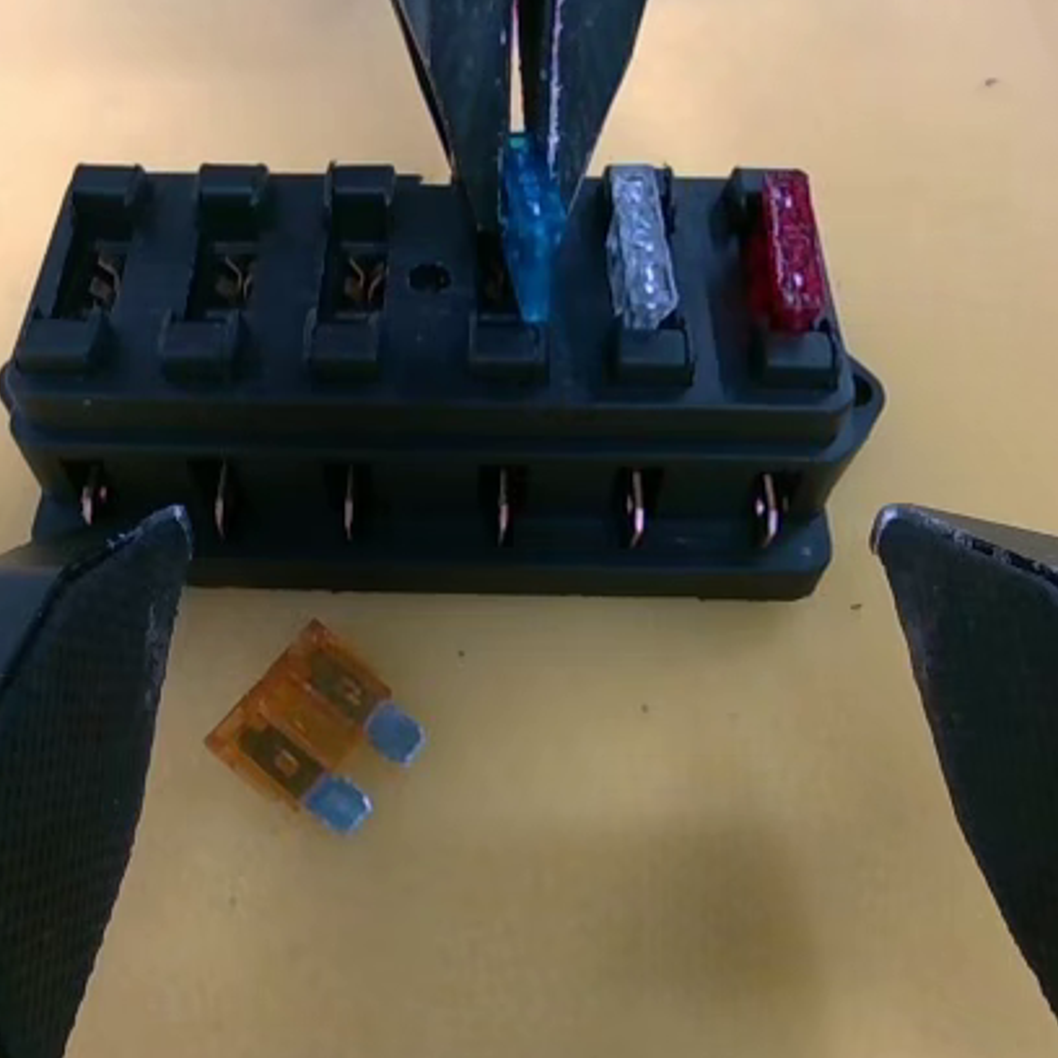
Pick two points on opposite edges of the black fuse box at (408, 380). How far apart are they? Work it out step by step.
True size ≈ 10.3 cm
Edge pixels: (1, 378), (877, 384)
Apparent size = √((877 - 1)² + (384 - 378)²) = 876 px
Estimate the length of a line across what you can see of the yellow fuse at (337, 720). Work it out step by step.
True size ≈ 1.7 cm
Edge pixels: (270, 795), (375, 678)
Apparent size = √((375 - 270)² + (795 - 678)²) = 157 px
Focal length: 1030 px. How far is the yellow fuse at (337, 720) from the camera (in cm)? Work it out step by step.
Distance from the camera = focal length · true size / apparent size = 1030 · 1.7 / 157 = 11.2 cm
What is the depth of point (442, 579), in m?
0.121
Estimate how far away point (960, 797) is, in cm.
8.6
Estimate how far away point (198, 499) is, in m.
0.119
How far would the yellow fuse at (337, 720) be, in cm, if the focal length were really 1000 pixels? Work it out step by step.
Distance from the camera = focal length · true size / apparent size = 1000 · 1.7 / 157 = 10.8 cm
